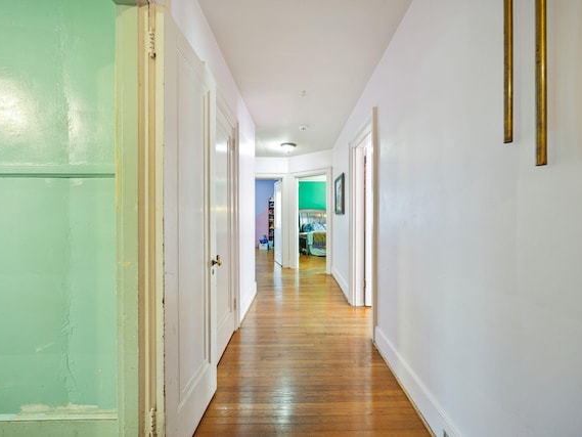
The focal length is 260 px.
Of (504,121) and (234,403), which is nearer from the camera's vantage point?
(504,121)

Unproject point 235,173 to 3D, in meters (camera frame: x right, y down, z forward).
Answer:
(-0.56, -0.46, 2.70)

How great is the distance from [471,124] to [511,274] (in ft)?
2.08

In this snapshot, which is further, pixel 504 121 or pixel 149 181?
pixel 149 181

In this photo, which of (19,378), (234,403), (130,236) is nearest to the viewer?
(130,236)

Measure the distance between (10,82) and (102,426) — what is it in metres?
1.73

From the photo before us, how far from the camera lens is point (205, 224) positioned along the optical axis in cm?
164

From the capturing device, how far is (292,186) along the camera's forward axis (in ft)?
19.2

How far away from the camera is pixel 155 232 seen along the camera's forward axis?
1115 millimetres

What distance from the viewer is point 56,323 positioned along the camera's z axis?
1.33 meters

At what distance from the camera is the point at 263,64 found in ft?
7.76

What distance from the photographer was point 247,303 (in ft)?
10.7

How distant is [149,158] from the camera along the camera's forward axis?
1107 mm

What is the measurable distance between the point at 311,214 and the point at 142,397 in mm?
8017

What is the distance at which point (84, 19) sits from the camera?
4.23ft

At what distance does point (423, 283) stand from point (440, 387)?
0.52 meters

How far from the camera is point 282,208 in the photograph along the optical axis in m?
5.92

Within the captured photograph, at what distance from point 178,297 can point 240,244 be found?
170cm

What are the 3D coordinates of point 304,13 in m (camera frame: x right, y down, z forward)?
(0.09, -1.34, 1.73)

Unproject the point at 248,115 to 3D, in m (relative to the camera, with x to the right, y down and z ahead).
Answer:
(-0.55, -1.33, 3.41)

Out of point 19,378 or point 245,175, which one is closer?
point 19,378

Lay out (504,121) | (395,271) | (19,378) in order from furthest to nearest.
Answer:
(395,271) → (19,378) → (504,121)

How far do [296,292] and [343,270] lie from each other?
2.72 ft
